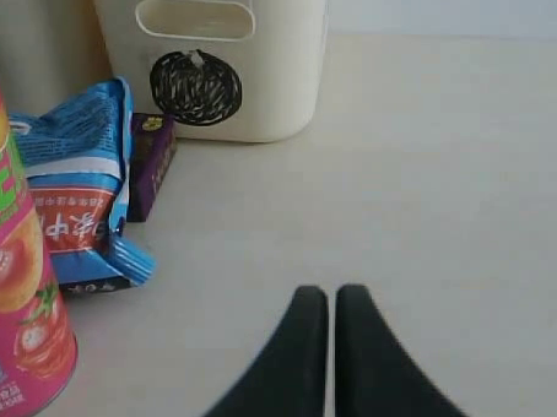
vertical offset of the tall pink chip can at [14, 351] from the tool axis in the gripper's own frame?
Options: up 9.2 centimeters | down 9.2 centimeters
down 9.2 centimeters
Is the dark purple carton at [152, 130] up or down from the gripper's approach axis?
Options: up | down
down
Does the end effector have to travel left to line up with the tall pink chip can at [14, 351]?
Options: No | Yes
Yes
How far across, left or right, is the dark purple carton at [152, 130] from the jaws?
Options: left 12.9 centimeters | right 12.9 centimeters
left 12.9 centimeters
